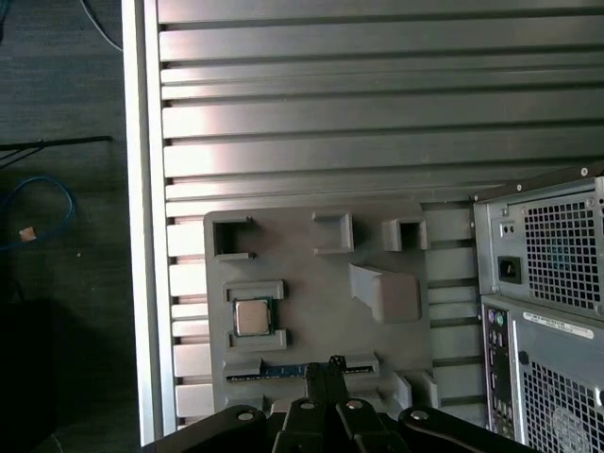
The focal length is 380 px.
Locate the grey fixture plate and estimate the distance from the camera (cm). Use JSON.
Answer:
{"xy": [311, 284], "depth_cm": 37.0}

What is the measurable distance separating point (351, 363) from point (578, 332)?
0.179 metres

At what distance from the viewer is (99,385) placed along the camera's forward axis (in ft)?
3.954

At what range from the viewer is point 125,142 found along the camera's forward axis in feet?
4.068

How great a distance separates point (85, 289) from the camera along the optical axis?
1.217 meters

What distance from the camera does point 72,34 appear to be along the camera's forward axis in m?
1.250

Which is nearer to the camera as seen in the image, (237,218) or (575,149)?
(237,218)

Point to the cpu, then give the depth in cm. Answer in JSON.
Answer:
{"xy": [252, 318], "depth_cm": 35.4}

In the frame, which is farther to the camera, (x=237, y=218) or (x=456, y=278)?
(x=456, y=278)

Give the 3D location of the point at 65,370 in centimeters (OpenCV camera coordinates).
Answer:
(-76.5, 45.2, 120.4)

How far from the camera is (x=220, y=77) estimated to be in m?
0.382

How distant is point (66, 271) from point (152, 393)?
105.4cm

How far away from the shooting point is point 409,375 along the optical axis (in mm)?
369

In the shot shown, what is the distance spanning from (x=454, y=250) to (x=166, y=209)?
296mm

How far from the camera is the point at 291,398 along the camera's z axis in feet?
1.200

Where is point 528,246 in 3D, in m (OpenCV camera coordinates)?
(0.194, 0.013, 0.314)

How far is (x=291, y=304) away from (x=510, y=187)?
22.2 centimetres

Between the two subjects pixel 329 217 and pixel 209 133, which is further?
pixel 209 133

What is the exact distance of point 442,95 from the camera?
386 mm
